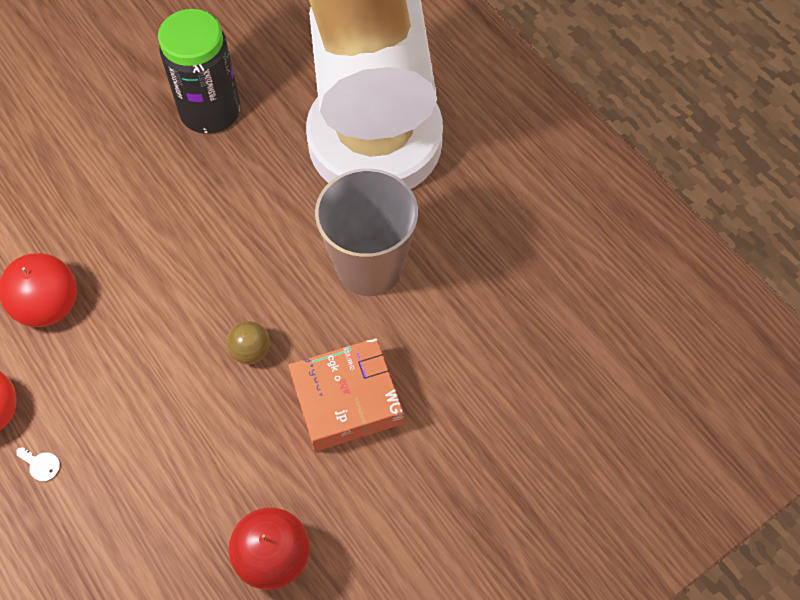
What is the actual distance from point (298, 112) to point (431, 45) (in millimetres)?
167

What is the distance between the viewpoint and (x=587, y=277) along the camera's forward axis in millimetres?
1028

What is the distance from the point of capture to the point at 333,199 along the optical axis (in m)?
0.97

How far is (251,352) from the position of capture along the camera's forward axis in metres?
0.96

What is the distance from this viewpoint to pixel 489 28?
1.17 meters

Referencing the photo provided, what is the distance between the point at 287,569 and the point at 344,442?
0.454ft

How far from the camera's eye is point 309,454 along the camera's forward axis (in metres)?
0.95

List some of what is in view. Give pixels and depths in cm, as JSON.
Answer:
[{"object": "box", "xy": [346, 394], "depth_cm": 94.1}, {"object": "ball", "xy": [248, 342], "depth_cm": 95.6}]

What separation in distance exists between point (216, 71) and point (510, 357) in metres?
0.39

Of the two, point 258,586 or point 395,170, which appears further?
point 395,170

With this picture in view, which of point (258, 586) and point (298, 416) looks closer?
point (258, 586)

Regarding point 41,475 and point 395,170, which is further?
point 395,170

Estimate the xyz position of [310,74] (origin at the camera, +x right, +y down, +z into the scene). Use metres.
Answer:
(-0.096, -0.242, 1.138)

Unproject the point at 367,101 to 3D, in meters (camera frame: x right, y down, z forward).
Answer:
(-0.029, -0.176, 0.941)

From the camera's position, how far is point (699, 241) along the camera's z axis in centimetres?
104.6

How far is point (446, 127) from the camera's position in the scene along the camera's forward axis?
110.7 centimetres

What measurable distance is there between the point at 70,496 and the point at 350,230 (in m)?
0.35

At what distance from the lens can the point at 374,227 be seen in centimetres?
102.7
